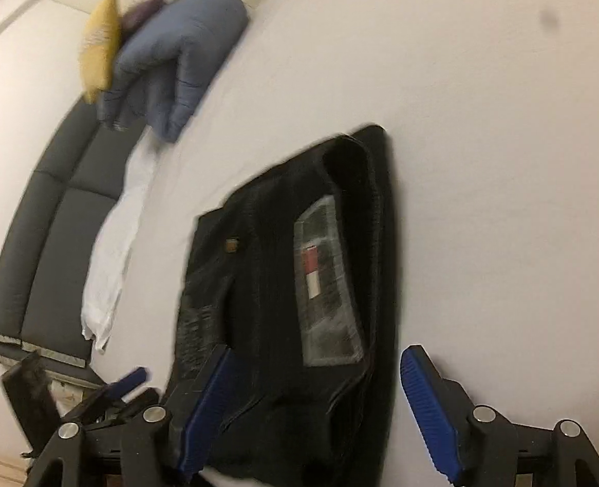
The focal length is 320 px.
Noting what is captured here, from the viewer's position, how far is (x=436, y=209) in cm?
13.5

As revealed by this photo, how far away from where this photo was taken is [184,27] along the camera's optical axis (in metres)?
0.834

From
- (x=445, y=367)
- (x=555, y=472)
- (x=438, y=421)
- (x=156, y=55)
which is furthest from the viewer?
(x=156, y=55)

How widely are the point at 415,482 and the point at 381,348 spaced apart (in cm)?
6.1

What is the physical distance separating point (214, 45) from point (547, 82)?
1.146 m

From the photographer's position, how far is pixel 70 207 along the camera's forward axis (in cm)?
156.5

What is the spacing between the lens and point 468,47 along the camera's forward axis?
0.491 feet

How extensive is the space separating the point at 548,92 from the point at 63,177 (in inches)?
85.25

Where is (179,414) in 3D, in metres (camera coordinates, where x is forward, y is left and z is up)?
(0.071, 0.033, -0.044)

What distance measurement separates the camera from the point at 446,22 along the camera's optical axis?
0.172 m

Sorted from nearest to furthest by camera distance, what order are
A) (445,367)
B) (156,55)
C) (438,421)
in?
(438,421) < (445,367) < (156,55)

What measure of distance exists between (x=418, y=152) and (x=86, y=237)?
1.971 meters

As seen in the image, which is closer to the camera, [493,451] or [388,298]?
[493,451]

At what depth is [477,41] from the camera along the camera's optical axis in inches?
5.73

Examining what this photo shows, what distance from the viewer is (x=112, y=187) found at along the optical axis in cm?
171.6

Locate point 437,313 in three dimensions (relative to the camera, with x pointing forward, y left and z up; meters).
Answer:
(0.116, -0.055, -0.027)

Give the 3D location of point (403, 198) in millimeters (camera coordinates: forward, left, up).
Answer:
(154, -52, 24)

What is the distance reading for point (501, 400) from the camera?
0.270ft

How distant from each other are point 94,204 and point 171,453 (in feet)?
6.665

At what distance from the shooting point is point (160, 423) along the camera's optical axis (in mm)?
66

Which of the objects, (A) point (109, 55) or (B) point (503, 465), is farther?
(A) point (109, 55)

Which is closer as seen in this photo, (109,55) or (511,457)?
(511,457)

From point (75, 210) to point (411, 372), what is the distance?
205.7 cm
